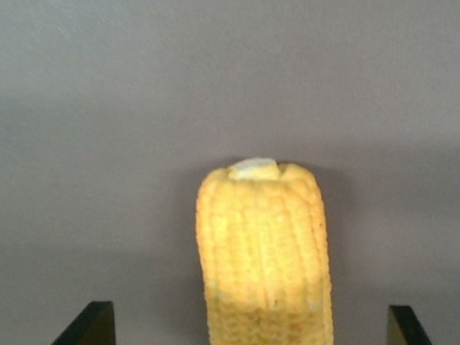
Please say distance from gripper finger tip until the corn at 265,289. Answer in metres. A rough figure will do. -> Approx. 0.01 m
